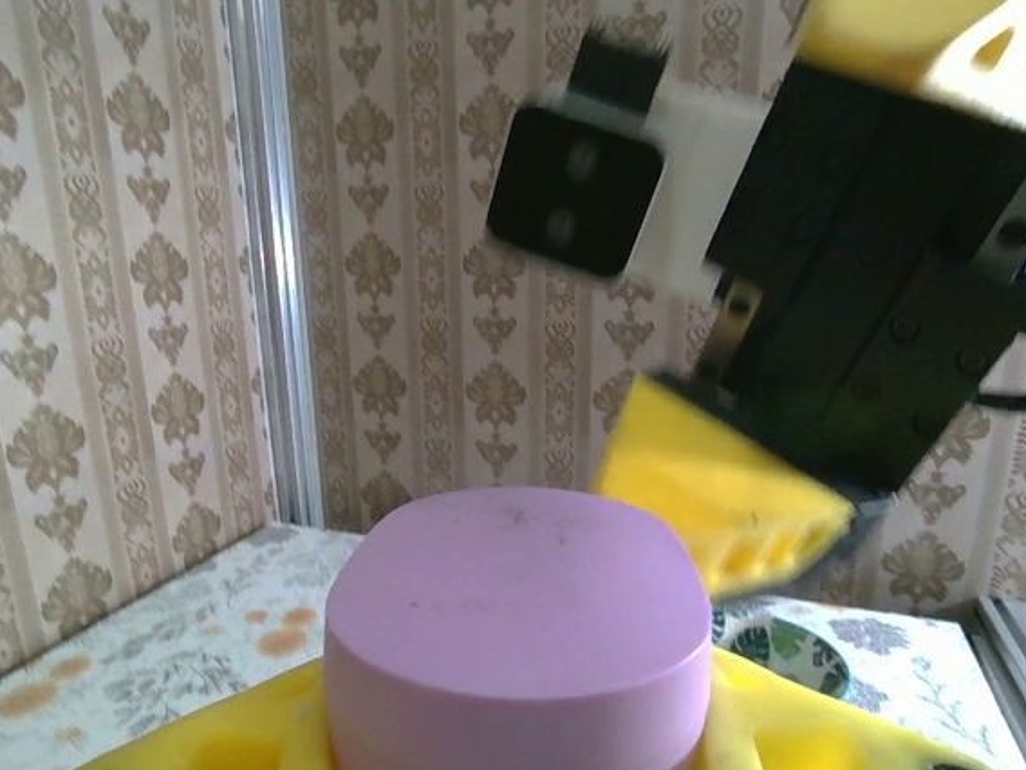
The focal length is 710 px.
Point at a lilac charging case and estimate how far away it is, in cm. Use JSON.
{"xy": [515, 660], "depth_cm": 5.7}
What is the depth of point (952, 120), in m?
0.139
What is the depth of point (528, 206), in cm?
18.4
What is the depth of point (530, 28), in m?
0.648
